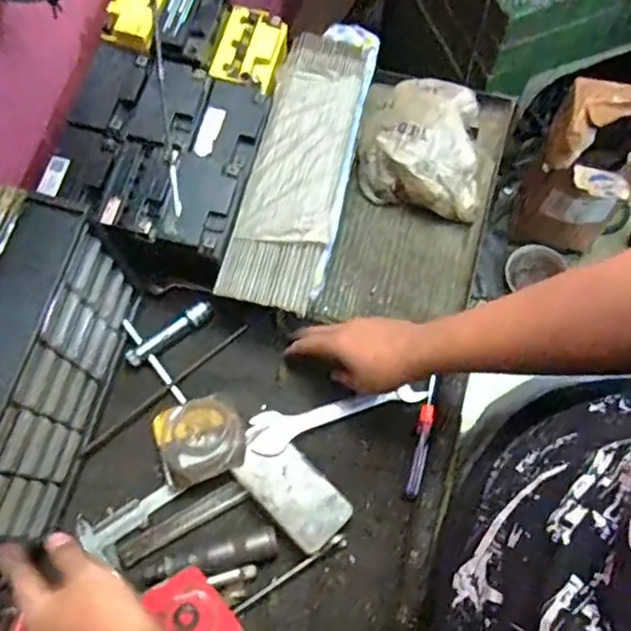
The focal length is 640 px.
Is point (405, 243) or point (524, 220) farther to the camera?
point (524, 220)

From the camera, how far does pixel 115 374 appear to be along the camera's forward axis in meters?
0.696

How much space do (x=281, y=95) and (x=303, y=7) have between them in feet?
2.908

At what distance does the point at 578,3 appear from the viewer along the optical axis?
3.867 feet

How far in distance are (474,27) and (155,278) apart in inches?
35.50

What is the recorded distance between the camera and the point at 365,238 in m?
0.792

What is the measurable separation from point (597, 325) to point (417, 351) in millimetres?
156

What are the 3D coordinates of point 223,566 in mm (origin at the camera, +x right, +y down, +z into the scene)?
(-93, 253, 634)

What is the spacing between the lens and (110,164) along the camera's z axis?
27.43 inches

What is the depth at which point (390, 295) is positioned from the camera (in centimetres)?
75.4

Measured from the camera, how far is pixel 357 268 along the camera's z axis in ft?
2.589

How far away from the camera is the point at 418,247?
0.769 metres

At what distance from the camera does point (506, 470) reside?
1.381 ft

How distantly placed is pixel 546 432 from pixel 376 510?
30.6 centimetres

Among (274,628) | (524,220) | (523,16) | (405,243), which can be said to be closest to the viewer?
(274,628)

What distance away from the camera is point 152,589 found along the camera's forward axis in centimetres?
61.0

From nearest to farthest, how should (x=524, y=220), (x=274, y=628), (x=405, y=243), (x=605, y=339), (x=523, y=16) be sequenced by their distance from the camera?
(x=605, y=339) → (x=274, y=628) → (x=405, y=243) → (x=523, y=16) → (x=524, y=220)

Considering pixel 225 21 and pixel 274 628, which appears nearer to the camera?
pixel 274 628

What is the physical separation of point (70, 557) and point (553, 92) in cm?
137.7

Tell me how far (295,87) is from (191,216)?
21.5cm

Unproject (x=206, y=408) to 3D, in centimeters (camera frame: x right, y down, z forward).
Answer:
(-12.1, 10.3, 70.5)

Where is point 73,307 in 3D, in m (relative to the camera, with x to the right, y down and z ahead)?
(-0.228, -0.007, 0.602)

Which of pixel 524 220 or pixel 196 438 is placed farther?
pixel 524 220
